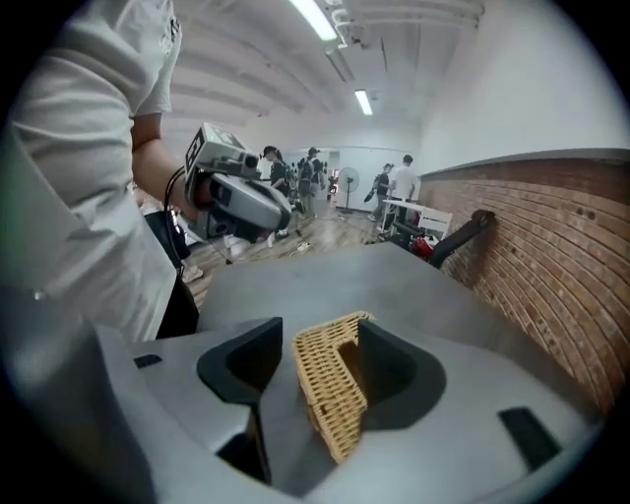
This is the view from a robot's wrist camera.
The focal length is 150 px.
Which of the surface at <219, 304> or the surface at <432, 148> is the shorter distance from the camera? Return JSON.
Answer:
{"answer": "surface at <219, 304>"}
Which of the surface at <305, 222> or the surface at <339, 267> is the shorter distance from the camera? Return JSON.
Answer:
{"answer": "surface at <339, 267>"}
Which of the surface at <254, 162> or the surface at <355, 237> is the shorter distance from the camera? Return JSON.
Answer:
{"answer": "surface at <254, 162>"}
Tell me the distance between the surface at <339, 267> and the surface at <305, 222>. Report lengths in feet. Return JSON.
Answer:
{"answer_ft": 9.9}
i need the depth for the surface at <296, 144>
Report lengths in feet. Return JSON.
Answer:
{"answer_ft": 13.1}
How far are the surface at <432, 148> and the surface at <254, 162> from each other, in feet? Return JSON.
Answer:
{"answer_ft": 11.4}
